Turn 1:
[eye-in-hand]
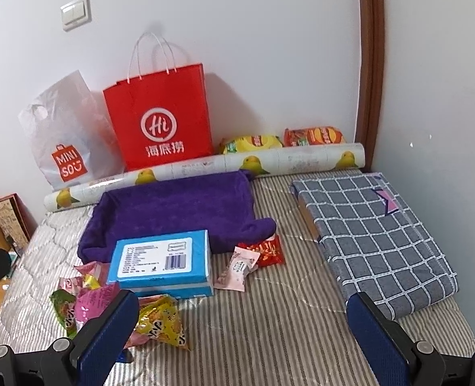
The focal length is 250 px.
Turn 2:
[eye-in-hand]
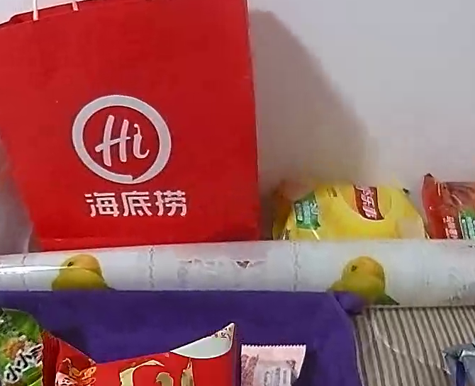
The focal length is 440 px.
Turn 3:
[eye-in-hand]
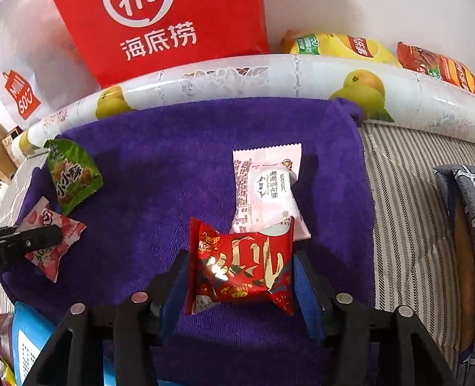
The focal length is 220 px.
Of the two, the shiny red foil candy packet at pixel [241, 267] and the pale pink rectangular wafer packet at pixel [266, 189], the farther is the pale pink rectangular wafer packet.
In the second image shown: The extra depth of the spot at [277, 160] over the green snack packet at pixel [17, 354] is 20.6 centimeters.
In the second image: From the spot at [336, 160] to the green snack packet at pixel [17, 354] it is 39.2 centimeters.
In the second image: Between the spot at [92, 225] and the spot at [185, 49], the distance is 19.4 centimeters.
